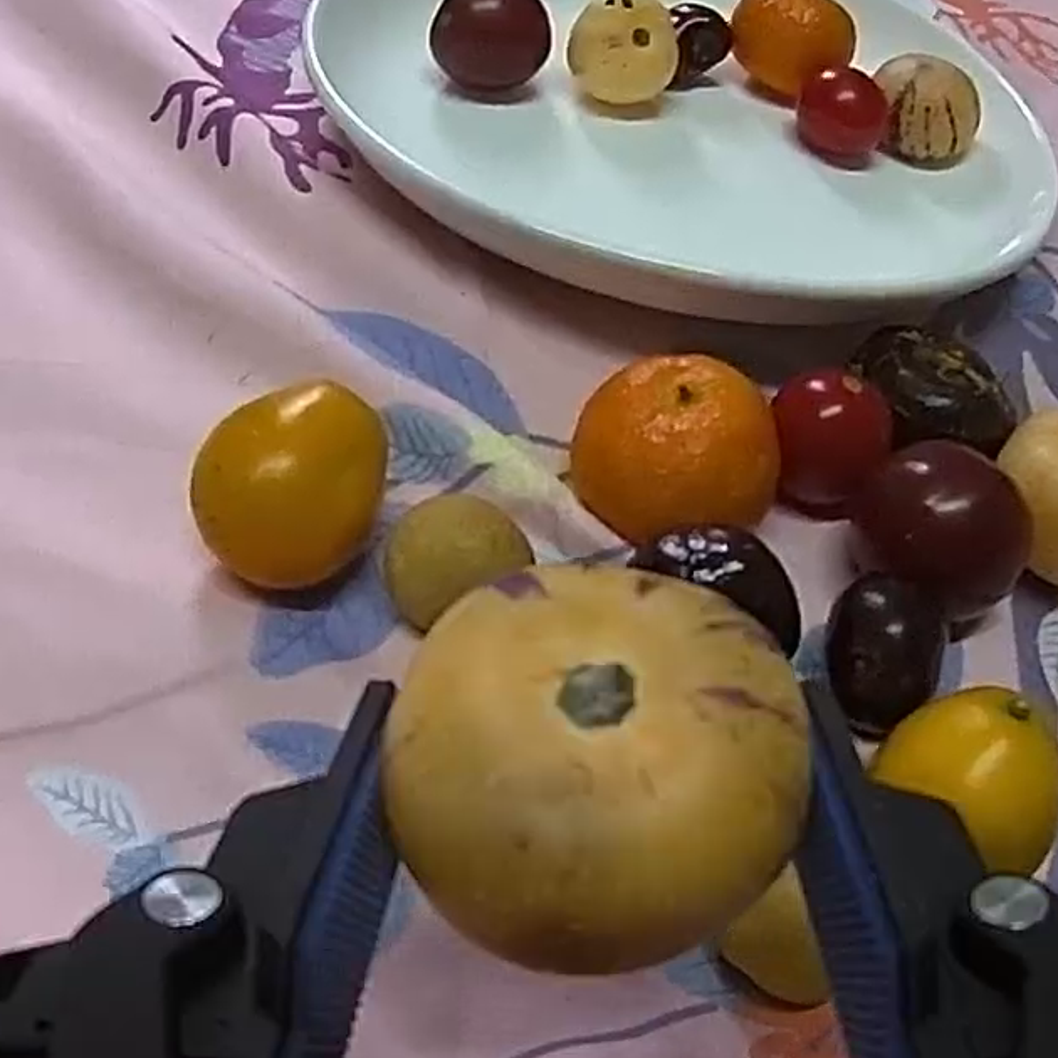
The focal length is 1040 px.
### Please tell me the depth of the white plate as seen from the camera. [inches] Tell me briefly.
12.2 inches from the camera.

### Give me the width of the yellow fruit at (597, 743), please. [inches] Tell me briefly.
Approximately 1.7 inches.

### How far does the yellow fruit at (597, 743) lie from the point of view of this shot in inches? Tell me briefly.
3.7 inches, roughly.

